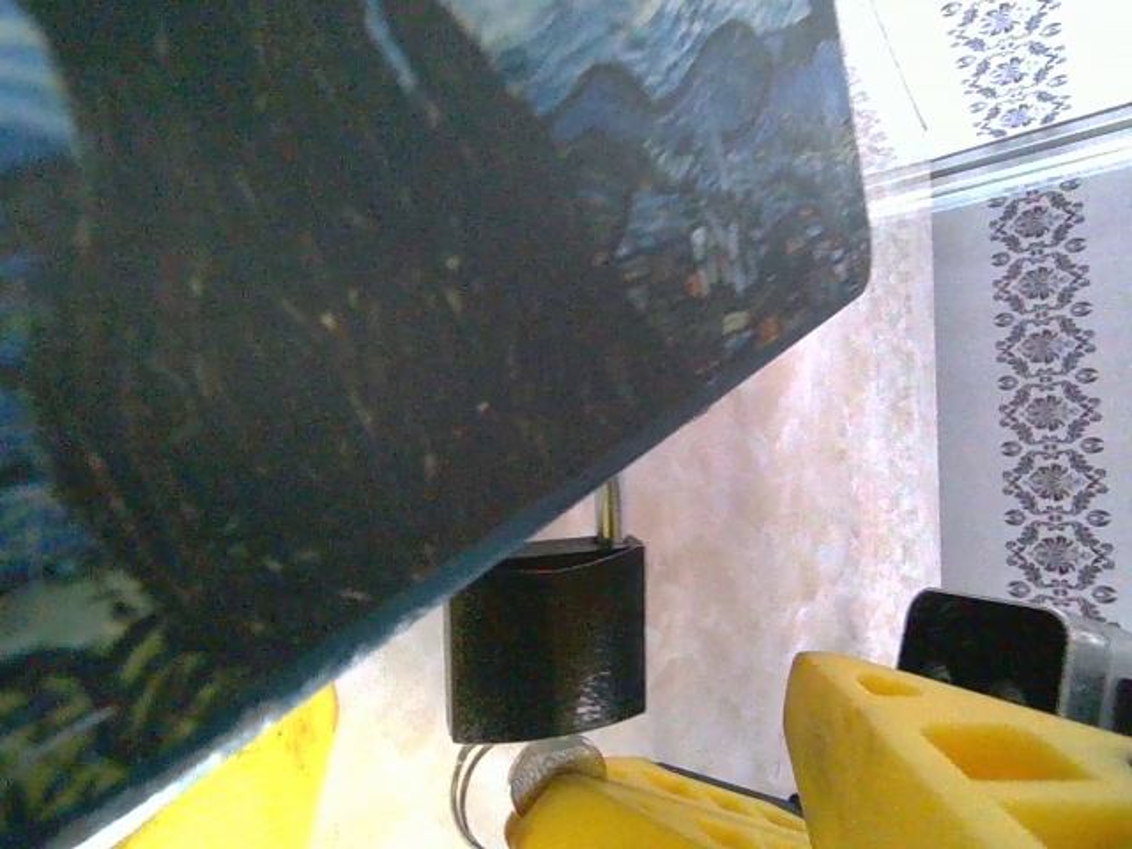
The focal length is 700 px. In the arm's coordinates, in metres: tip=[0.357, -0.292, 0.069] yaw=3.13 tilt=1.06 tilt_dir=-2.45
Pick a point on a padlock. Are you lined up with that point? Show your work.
Padlock: pixel (545, 639)
Where the gripper would land if lowered straight down: (504, 675)
Error right in the picture ≈ 0.004 m
Error up in the picture ≈ 0.005 m
Picture right, in the arm's axes = (cos(yaw), sin(yaw)) = (cos(3.13), sin(3.13)) = (-1.000, 0.012)
Picture up, in the arm's axes = (-sin(yaw), cos(yaw)) = (-0.012, -1.000)
Move = error right × picture right + error up × picture up = 0.004 × (-1.000, 0.012) + 0.005 × (-0.012, -1.000) = (-0.004, -0.005) m
Goal = tip + move = (0.357, -0.292) + (-0.004, -0.005) = (0.353, -0.297) m
Length of the move = √((-0.004)² + (-0.005)²) = 0.006 m
Lined up (within 0.02 m)? 0.006 < 0.02, so yes
